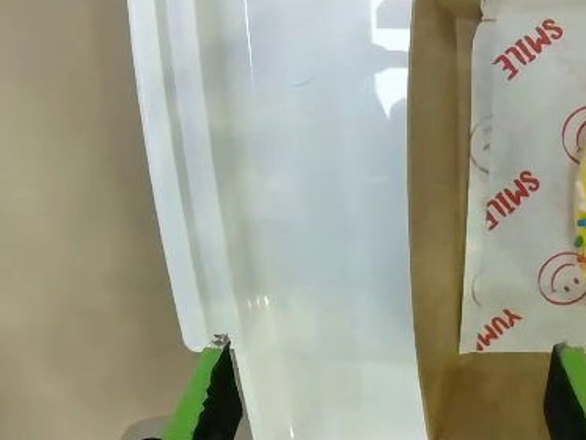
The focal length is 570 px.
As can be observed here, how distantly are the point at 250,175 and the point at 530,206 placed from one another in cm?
8.5

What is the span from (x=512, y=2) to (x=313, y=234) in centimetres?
9.2

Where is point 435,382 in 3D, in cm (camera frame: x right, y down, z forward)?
(4.2, 4.9, 16.4)

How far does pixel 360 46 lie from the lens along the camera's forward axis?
156 millimetres

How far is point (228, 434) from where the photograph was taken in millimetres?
136

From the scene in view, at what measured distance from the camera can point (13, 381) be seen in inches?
10.22

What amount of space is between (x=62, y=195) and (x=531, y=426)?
0.610 ft

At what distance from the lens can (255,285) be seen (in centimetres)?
18.6

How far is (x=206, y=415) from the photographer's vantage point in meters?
0.126

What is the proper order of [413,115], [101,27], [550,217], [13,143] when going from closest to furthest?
[413,115]
[550,217]
[101,27]
[13,143]

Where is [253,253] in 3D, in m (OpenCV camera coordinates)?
(-0.013, 0.011, 0.183)

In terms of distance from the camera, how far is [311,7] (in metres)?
0.155

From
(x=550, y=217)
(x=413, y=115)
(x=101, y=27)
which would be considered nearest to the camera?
(x=413, y=115)

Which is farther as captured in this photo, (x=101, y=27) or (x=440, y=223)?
(x=101, y=27)

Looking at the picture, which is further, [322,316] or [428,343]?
[322,316]

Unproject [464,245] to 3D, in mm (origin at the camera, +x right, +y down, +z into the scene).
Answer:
(51, 8, 167)

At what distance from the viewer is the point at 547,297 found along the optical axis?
0.166 metres

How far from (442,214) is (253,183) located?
58 mm

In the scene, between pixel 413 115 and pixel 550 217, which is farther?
pixel 550 217

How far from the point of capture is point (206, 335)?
0.589ft

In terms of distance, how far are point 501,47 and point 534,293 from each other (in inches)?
3.03

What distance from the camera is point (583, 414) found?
106 mm

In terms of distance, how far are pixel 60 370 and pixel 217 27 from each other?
0.175 meters
